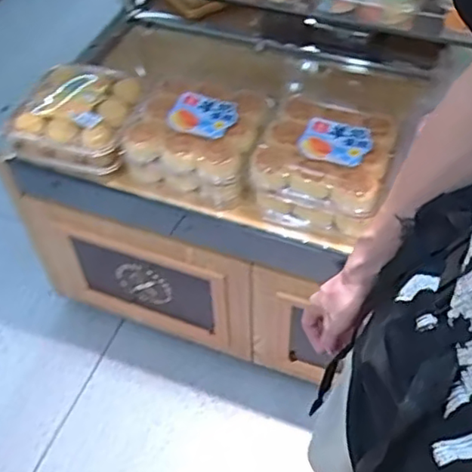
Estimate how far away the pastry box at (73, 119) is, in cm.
105.4
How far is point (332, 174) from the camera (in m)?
0.931
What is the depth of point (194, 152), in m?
0.974
